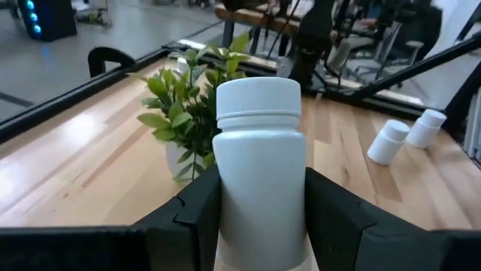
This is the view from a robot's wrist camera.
Q1. The bottle at (x=259, y=143) stays where it is. Does the white cap at (x=254, y=95) need to move up or down in the image to get there?
A1. down

Q2. Check this for me: is the white cap at (x=254, y=95) wider than 30 millimetres? Reply YES or NO.
A2. NO

